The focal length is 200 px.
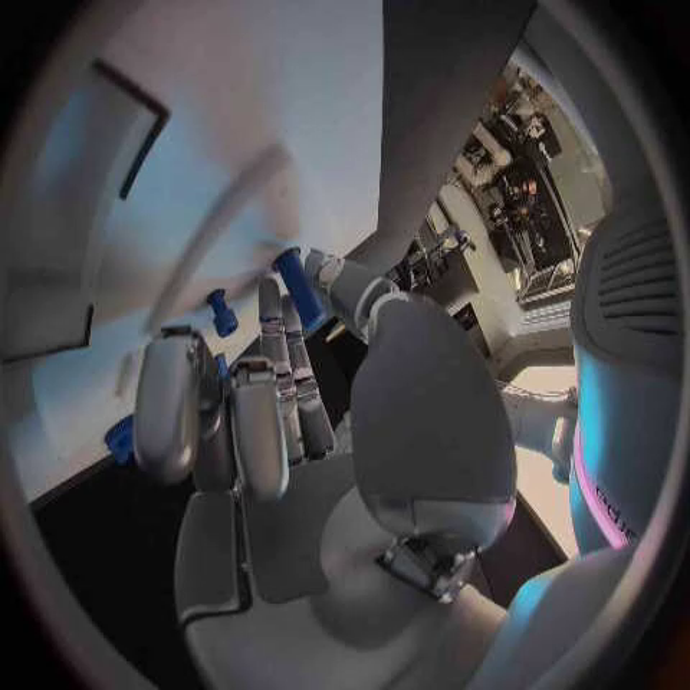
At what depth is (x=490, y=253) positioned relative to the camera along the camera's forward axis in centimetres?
250.6

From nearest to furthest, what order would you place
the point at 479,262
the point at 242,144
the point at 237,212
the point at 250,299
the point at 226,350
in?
the point at 242,144
the point at 237,212
the point at 250,299
the point at 226,350
the point at 479,262

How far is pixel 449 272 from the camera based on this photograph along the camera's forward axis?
4.470 feet

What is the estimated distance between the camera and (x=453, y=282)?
1.358 metres

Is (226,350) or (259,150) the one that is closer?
(259,150)

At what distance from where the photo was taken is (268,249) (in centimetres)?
10.3

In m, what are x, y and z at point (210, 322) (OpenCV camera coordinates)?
(-0.090, -0.012, 0.118)

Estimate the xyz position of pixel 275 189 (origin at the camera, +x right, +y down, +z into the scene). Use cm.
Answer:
(-2.9, -5.6, 7.4)

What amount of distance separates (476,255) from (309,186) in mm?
3551

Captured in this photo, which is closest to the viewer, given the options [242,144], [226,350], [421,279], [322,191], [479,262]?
[242,144]

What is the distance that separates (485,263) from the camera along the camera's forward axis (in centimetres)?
256.5

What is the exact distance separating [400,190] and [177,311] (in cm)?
20.1

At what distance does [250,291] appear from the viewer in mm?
127

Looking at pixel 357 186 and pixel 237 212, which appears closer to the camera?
pixel 237 212

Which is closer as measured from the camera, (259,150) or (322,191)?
(259,150)

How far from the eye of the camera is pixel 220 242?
0.072 m

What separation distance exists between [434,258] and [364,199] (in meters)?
1.520

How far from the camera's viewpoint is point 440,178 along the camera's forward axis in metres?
0.192

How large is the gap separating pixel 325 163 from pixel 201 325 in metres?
0.111

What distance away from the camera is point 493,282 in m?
2.566

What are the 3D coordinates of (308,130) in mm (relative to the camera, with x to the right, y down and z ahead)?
(-13, -69, 59)

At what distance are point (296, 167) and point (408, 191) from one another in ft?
0.519

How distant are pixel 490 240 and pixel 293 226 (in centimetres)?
372.1
